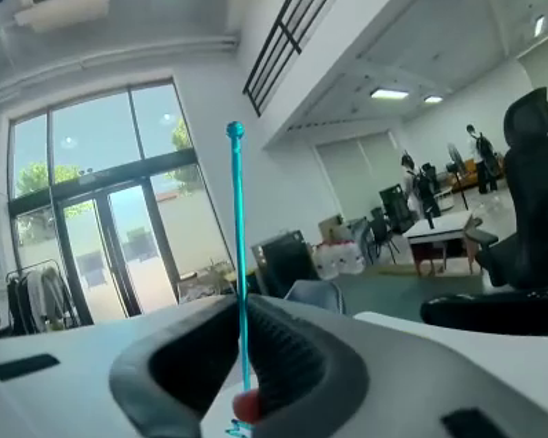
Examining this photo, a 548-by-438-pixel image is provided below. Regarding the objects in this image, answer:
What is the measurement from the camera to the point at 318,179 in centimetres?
395.2

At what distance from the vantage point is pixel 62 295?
1919 millimetres

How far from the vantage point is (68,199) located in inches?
92.27

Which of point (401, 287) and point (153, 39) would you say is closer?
point (401, 287)

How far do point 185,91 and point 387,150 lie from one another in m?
5.078

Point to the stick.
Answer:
[240,247]

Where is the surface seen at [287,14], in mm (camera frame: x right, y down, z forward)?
(280, -2759, 2074)

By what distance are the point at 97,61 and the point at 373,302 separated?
528.8 centimetres

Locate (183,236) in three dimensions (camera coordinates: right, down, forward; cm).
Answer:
(-141.2, 29.4, 308.6)

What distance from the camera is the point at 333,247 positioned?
3034mm

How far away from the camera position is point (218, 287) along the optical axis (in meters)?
2.704

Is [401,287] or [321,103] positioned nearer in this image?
[401,287]

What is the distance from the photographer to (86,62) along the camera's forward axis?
2.054 m

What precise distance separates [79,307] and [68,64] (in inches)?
157.92

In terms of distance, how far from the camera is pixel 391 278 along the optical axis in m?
2.274

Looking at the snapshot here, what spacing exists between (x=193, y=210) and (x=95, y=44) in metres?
3.629

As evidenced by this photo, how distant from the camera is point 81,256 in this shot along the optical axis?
2371 mm

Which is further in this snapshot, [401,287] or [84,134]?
[84,134]
